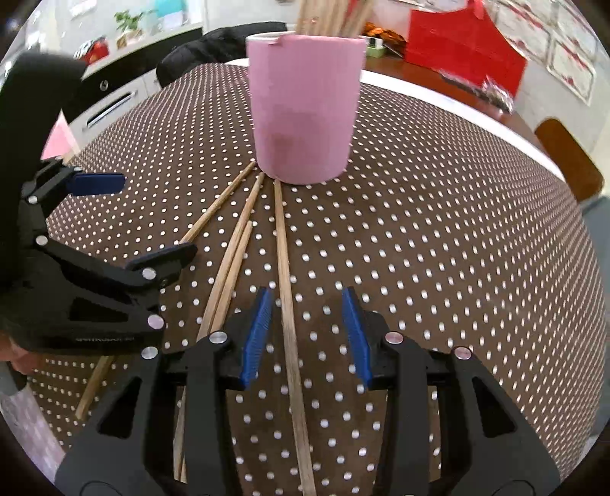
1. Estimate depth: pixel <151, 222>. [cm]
roughly 15.6 cm
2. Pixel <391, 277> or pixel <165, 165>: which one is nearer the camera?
pixel <391, 277>
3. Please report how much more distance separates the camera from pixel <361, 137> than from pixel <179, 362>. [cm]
roughly 16.0 cm
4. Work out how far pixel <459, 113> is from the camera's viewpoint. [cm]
roughly 29.6 cm
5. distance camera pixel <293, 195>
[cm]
roughly 17.2 cm
